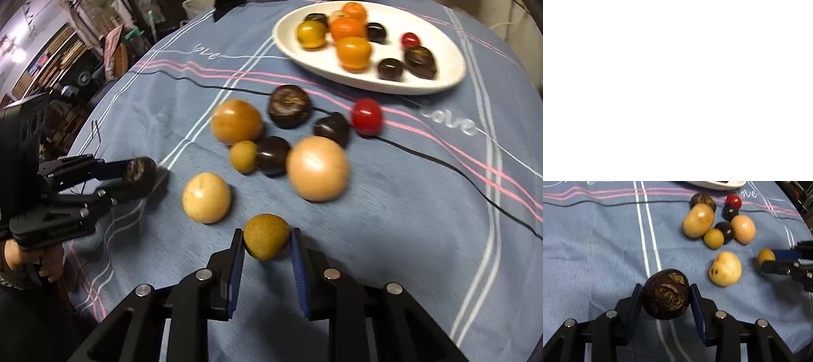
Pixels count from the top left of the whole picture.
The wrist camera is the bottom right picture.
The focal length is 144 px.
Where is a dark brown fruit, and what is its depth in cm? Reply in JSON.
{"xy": [666, 294], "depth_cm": 10.4}
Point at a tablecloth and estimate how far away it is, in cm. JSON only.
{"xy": [572, 241], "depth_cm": 14.4}
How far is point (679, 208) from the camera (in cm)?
21.6
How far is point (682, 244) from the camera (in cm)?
18.3
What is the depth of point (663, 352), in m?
0.11
